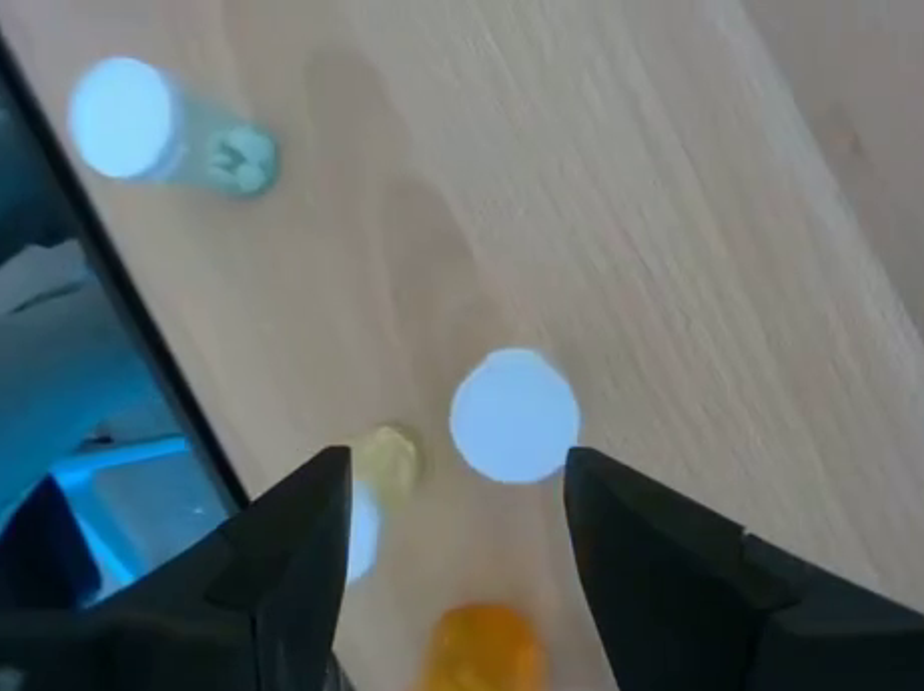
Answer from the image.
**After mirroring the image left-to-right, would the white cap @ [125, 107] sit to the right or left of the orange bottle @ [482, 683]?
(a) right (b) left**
(a)

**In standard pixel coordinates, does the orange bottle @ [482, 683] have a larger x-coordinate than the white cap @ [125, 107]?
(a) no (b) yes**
(b)

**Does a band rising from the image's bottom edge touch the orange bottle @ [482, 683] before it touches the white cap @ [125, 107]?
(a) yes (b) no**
(a)

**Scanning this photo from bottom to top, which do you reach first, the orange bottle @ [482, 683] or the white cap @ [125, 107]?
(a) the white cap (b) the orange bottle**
(b)

